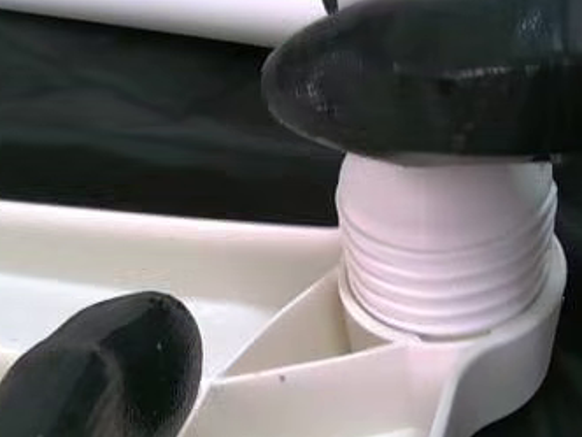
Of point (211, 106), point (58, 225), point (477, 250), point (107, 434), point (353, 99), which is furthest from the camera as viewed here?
point (211, 106)

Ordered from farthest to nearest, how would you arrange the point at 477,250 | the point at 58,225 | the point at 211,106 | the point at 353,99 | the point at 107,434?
the point at 211,106 → the point at 58,225 → the point at 477,250 → the point at 353,99 → the point at 107,434

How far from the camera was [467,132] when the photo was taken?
8.9 centimetres

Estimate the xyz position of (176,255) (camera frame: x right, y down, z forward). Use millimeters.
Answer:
(-31, 10, 195)

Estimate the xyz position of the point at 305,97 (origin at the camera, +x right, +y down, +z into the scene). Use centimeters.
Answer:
(0.2, -1.6, 9.9)

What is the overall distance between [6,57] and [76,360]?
31.8 centimetres

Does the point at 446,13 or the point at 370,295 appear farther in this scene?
the point at 370,295

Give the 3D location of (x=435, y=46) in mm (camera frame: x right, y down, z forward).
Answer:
(18, -21, 87)

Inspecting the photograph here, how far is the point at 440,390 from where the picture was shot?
13.8 cm

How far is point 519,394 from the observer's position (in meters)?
0.150

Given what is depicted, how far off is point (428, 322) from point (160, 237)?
8.6cm

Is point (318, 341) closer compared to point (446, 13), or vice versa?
point (446, 13)

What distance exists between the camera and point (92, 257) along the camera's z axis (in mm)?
206

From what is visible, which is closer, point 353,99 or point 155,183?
point 353,99

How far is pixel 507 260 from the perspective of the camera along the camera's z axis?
0.133 metres

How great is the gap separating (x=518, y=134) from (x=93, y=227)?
0.470ft

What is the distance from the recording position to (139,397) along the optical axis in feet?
0.263

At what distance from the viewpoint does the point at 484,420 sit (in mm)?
148

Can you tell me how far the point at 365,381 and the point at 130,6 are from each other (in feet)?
0.788

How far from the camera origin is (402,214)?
130 millimetres

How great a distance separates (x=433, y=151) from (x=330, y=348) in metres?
0.078

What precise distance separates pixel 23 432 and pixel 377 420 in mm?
92

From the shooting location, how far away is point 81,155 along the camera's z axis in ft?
0.871
